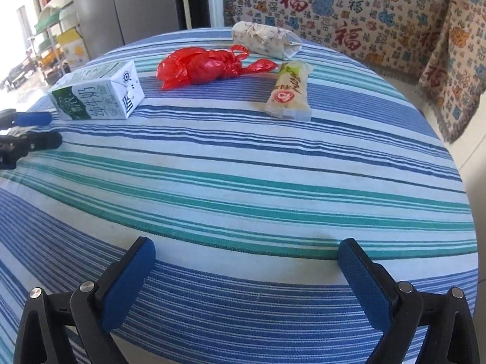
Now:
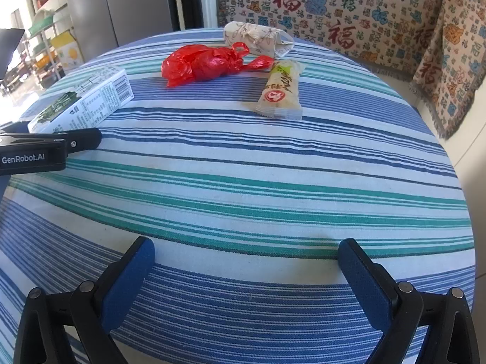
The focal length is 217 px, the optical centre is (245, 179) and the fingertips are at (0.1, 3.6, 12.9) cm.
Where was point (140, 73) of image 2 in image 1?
[147, 71]
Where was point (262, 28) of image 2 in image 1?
[271, 28]
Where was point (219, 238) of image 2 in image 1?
[227, 238]
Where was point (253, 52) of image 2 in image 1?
[261, 52]
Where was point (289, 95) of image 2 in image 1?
[298, 96]
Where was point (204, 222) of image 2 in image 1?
[212, 221]
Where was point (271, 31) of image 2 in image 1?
[279, 31]
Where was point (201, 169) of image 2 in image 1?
[210, 168]
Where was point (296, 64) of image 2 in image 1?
[305, 65]
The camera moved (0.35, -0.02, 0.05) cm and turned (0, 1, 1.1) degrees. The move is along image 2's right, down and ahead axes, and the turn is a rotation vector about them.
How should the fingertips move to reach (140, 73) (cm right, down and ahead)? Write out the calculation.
Match in image 1: (147, 71)
Lens distortion: too large to triangulate
Depth ≈ 24.6 cm
Right of the camera ≈ -14.4 cm
Down from the camera ≈ -14.4 cm
From the fingertips = (right, down, depth) − fingertips = (-14.4, -14.4, 24.6) − (0.1, 3.6, 12.9) = (-14.5, -18.0, 11.7) cm
Between the fingers? no
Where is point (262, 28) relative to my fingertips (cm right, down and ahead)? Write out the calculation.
Match in image 1: (271, 28)
Lens distortion: too large to triangulate
Depth ≈ 22.8 cm
Right of the camera ≈ 2.2 cm
Down from the camera ≈ -19.3 cm
From the fingertips = (right, down, depth) − fingertips = (2.2, -19.3, 22.8) − (0.1, 3.6, 12.9) = (2.1, -22.9, 9.9) cm
Between the fingers? no
